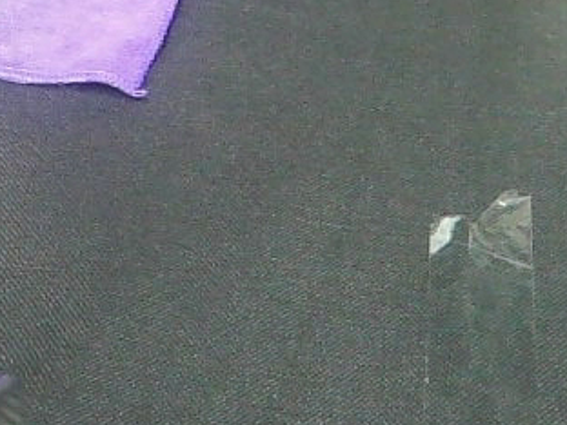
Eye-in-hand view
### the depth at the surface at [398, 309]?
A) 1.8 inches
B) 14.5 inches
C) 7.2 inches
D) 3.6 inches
B

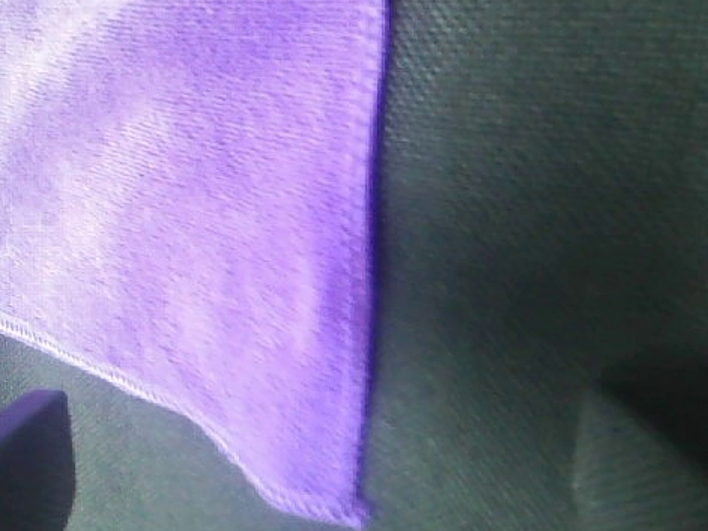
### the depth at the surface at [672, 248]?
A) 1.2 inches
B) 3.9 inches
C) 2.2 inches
B

